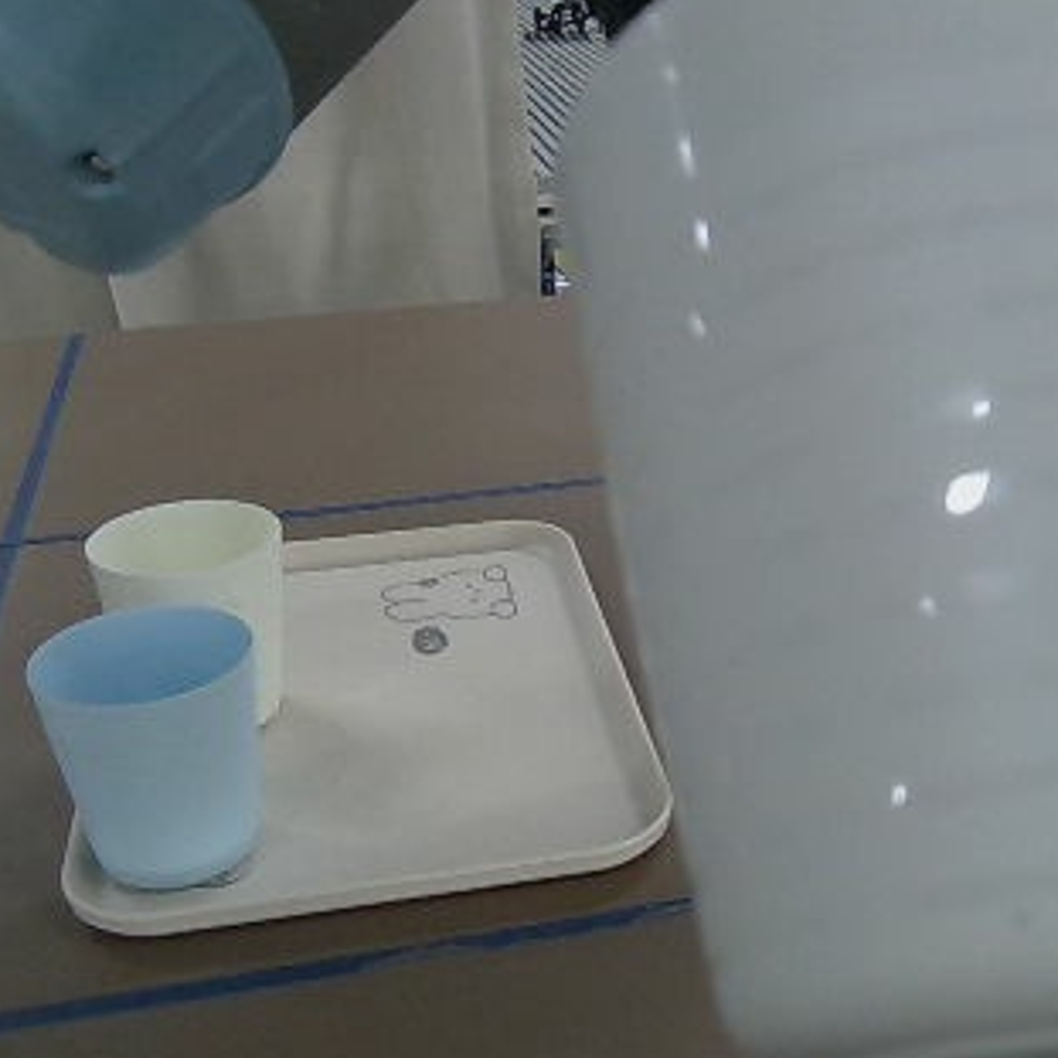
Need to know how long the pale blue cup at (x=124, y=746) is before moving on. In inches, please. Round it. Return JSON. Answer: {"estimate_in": 4}
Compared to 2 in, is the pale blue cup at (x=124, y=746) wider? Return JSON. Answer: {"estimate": true}
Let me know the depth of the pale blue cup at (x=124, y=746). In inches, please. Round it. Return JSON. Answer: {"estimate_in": 21}
